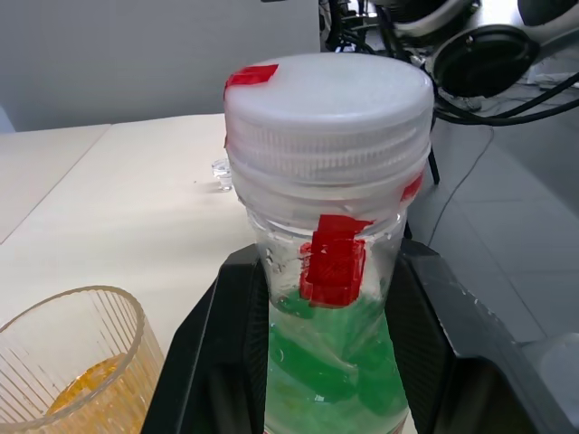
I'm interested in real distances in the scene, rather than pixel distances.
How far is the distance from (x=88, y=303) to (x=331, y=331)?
5.73 inches

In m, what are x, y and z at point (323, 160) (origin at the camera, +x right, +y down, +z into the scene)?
(0.005, -0.008, 0.055)

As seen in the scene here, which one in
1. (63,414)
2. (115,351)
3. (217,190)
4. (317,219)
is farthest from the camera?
(217,190)

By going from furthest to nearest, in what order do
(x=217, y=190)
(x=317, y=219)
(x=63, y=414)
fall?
(x=217, y=190), (x=63, y=414), (x=317, y=219)

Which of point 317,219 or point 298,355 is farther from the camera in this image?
point 298,355

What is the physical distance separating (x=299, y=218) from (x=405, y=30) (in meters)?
0.245

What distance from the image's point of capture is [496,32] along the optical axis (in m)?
0.236

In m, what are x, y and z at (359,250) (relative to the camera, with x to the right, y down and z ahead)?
(0.012, 0.006, 0.064)

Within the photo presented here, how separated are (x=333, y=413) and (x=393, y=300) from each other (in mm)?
38

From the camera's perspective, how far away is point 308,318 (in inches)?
3.08

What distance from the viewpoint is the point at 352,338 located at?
8.2 cm

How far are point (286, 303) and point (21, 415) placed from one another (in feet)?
0.493

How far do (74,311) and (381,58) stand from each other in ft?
0.585

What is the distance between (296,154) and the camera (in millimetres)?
55

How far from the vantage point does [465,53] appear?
0.247 meters

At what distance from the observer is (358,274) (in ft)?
0.221

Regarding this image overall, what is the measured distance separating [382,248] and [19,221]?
1.522ft

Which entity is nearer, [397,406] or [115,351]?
[397,406]

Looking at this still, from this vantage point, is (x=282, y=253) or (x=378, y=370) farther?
(x=378, y=370)

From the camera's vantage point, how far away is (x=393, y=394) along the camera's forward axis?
93mm

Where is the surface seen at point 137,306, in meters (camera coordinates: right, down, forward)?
(-0.073, 0.043, 0.170)

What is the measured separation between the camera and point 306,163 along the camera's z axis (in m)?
0.055

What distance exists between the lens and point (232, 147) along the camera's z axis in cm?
6.2
